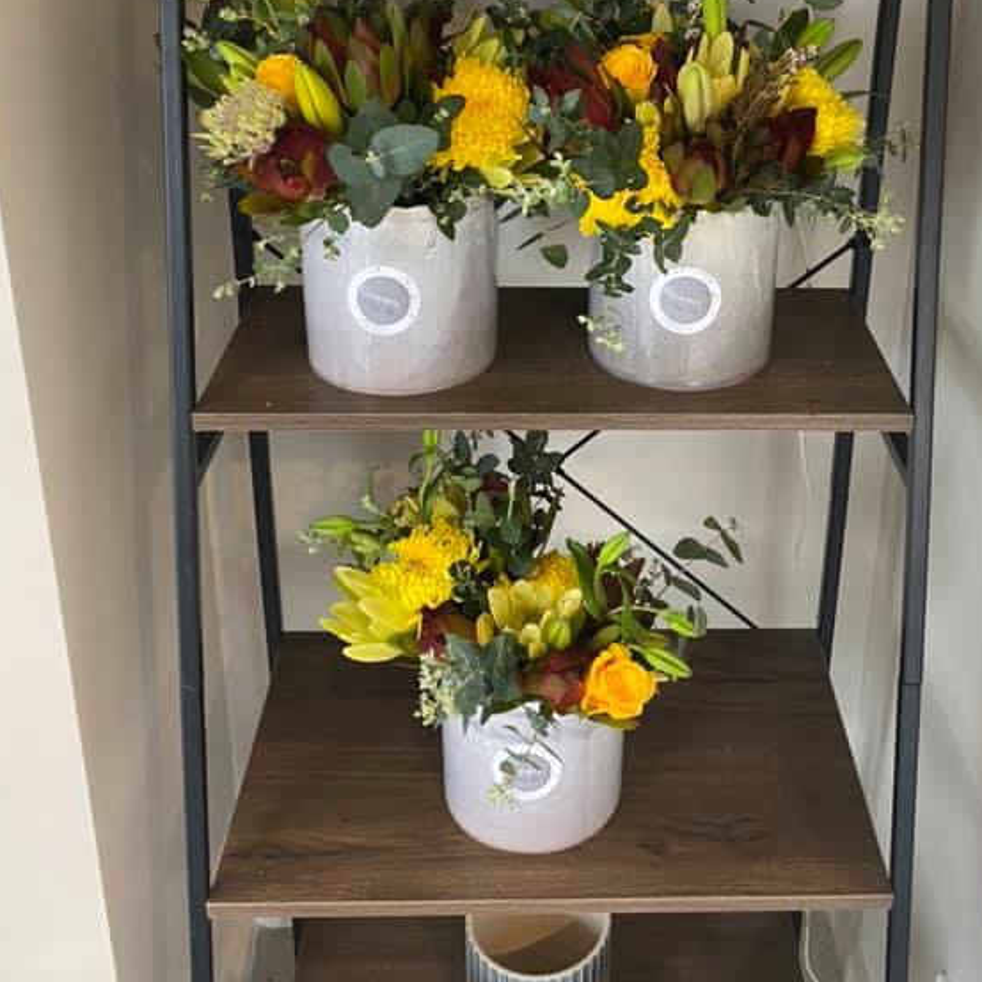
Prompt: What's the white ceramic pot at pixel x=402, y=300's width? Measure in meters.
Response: Probably around 0.128 m.

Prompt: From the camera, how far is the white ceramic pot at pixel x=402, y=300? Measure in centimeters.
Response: I'd say 158.2 cm.

